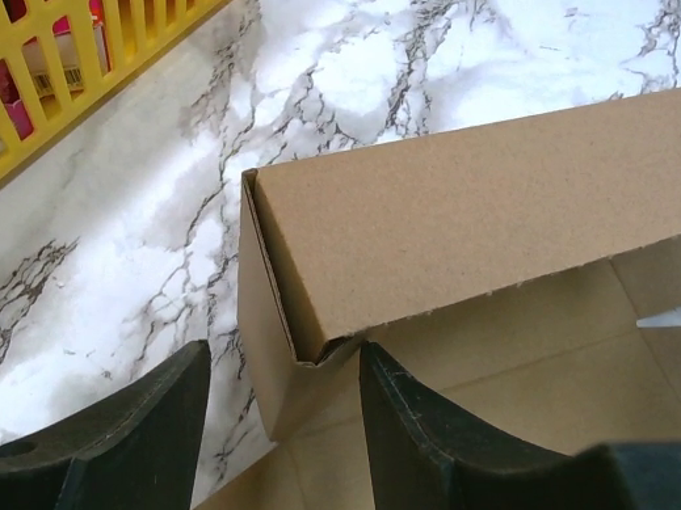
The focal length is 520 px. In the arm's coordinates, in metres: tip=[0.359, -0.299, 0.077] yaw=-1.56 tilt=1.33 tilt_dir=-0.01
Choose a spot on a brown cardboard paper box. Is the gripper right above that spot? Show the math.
Brown cardboard paper box: at (501, 253)
Where the gripper would land: (283, 354)
Error right in the image: about 0.049 m
Error up in the image: about 0.011 m
Image right, in the arm's axes = (cos(yaw), sin(yaw)) = (cos(-1.56), sin(-1.56)) = (0.011, -1.000)
Image up, in the arm's axes = (-sin(yaw), cos(yaw)) = (1.000, 0.011)
Move = error right * image right + error up * image up = 0.049 * (0.011, -1.000) + 0.011 * (1.000, 0.011) = (0.012, -0.049) m
Target = tip + move = (0.359, -0.299) + (0.012, -0.049) = (0.371, -0.348) m
Length of the move = sqrt(0.012^2 + (-0.049)^2) = 0.050 m
Lined up (within 0.02 m)? 0.050 >= 0.02, so no
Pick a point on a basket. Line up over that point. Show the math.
Basket: at (146, 13)
Where the gripper would land: (283, 354)
Error right in the image: about -0.066 m
Error up in the image: about 0.171 m
Image right, in the arm's axes = (cos(yaw), sin(yaw)) = (cos(-1.56), sin(-1.56)) = (0.011, -1.000)
Image up, in the arm's axes = (-sin(yaw), cos(yaw)) = (1.000, 0.011)
Move = error right * image right + error up * image up = -0.066 * (0.011, -1.000) + 0.171 * (1.000, 0.011) = (0.170, 0.068) m
Target = tip + move = (0.359, -0.299) + (0.170, 0.068) = (0.529, -0.231) m
Length of the move = sqrt(0.170^2 + 0.068^2) = 0.183 m
Already lined up (within 0.02 m)? 0.183 >= 0.02, so no
